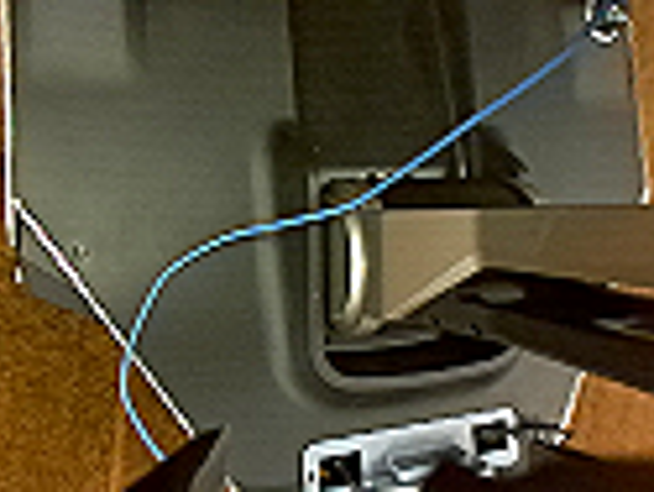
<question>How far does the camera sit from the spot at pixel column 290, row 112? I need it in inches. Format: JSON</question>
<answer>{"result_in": 15.8}</answer>
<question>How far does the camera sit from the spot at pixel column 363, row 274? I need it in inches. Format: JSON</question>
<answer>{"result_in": 12.8}</answer>
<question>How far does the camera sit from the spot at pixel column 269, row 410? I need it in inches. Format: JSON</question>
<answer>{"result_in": 14.9}</answer>
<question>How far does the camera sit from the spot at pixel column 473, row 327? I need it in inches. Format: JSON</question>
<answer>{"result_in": 10.7}</answer>
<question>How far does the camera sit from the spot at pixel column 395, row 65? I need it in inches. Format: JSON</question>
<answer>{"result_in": 19.1}</answer>
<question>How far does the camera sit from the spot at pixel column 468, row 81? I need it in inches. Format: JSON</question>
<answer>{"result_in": 19.1}</answer>
